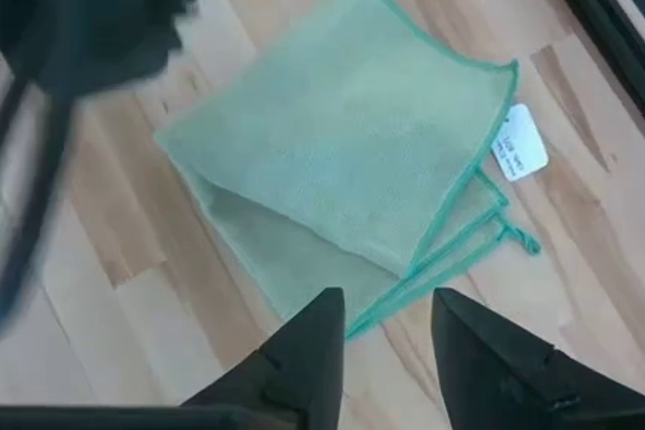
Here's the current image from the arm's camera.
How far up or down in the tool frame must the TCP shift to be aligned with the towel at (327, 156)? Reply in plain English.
The gripper should go 0.027 m down.

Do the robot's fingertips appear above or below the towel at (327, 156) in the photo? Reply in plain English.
The robot's fingertips appear below the towel at (327, 156) in the photo.

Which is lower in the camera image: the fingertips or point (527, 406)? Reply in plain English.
Point (527, 406) is lower in the camera image.

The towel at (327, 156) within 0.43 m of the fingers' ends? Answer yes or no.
Yes

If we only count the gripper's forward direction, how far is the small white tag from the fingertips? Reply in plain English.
0.261 m ahead.

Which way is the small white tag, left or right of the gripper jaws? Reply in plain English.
right

